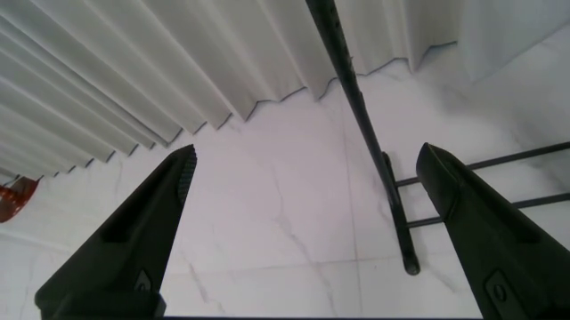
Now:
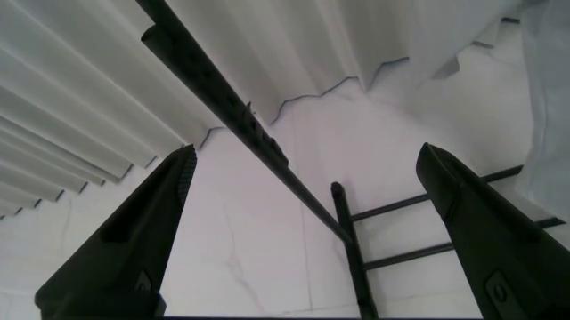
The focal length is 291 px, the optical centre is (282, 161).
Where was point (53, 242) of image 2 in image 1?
[106, 196]
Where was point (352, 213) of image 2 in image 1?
[396, 180]
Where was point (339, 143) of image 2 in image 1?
[386, 118]
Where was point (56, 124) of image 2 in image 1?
[122, 86]
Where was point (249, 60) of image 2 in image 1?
[307, 36]
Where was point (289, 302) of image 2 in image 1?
[335, 253]
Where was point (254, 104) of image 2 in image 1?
[306, 80]
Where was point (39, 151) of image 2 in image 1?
[102, 111]
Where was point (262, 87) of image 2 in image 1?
[315, 62]
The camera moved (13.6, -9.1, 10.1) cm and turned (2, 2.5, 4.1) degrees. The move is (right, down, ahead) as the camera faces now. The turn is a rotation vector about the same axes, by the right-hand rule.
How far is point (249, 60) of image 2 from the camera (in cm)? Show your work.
In image 1: (307, 36)
Lens distortion: small
Corrected for the turn = (307, 36) rotated by (-2, -2.5, -4.1) degrees = (286, 47)
Disparity in x = 286 - 249 = 37 px
Pixels from centre = 286 - 282 = 4 px
Depth = (focal length * move right - pixels from centre * move ahead) / disparity = (291 * 13.6 - 4 * 10.1) / 37 = (3957.6 - 40.4) / 37 = 3917.2 / 37 = 105.9 cm
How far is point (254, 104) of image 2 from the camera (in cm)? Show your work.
In image 1: (306, 80)
Lens distortion: small
Corrected for the turn = (306, 80) rotated by (-2, -2.5, -4.1) degrees = (288, 90)
Disparity in x = 288 - 254 = 34 px
Pixels from centre = 288 - 282 = 6 px
Depth = (focal length * move right - pixels from centre * move ahead) / disparity = (291 * 13.6 - 6 * 10.1) / 34 = (3957.6 - 60.6) / 34 = 3897 / 34 = 114.6 cm
